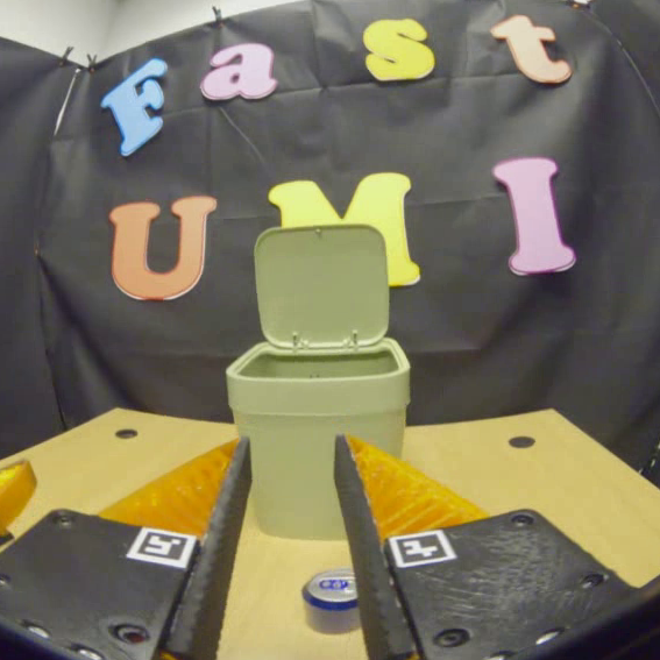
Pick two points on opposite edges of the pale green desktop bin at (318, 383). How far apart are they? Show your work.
Actual size: about 19.1 cm
Edge pixels: (227, 381), (409, 381)
Size in the image = 409 - 227 = 182 px
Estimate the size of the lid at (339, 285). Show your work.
Actual size: about 19.3 cm
Edge pixels: (256, 291), (387, 283)
Size in the image = sqrt((387 - 256)^2 + (291 - 283)^2) = 131 px
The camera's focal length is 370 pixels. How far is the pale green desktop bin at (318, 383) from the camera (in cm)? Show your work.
Depth = focal length * actual size / size in the image = 370 * 19.1 / 182 = 38.8 cm
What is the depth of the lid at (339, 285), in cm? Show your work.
Depth = focal length * actual size / size in the image = 370 * 19.3 / 131 = 54.5 cm
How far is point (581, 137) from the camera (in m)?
0.652
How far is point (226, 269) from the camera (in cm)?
91.2
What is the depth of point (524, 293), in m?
0.727
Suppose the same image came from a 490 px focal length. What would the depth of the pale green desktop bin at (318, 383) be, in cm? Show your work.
Depth = focal length * actual size / size in the image = 490 * 19.1 / 182 = 51.4 cm
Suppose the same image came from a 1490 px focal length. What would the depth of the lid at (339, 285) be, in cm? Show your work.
Depth = focal length * actual size / size in the image = 1490 * 19.3 / 131 = 219.5 cm
